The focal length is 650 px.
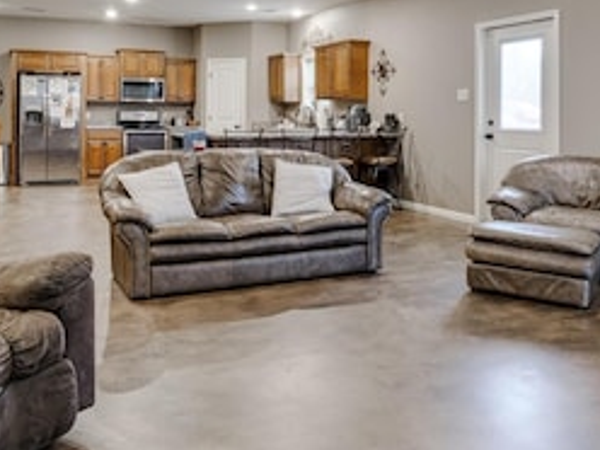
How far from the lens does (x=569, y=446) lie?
2424 mm

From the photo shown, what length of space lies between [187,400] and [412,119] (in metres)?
5.36

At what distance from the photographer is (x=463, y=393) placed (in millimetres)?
2816

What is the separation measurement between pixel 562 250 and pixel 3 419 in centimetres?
311

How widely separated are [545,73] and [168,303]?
391 cm

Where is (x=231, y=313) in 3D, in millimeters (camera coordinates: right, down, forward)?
(-403, 465, 3767)

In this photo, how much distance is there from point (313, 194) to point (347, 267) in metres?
0.55

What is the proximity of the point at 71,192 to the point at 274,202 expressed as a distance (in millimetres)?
5285

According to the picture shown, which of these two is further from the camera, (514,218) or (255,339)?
(514,218)

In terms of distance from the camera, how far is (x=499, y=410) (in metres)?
2.68

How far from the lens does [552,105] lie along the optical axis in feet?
18.6

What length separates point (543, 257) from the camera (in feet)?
13.2

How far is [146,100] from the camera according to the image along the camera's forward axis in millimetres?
10391

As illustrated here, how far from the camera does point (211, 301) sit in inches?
157

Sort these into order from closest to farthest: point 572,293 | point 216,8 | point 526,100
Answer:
point 572,293 → point 526,100 → point 216,8

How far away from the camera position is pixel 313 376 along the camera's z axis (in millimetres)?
2946

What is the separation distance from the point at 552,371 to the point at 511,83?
3.77m

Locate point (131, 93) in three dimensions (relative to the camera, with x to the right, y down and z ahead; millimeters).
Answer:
(-2781, -2196, 10281)

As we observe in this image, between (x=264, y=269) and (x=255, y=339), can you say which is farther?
(x=264, y=269)

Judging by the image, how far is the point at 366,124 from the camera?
803 cm

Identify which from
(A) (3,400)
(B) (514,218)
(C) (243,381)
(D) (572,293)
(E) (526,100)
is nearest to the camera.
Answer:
(A) (3,400)

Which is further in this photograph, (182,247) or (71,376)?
(182,247)

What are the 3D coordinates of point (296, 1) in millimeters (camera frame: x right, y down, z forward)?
(-64, -2982, 8224)
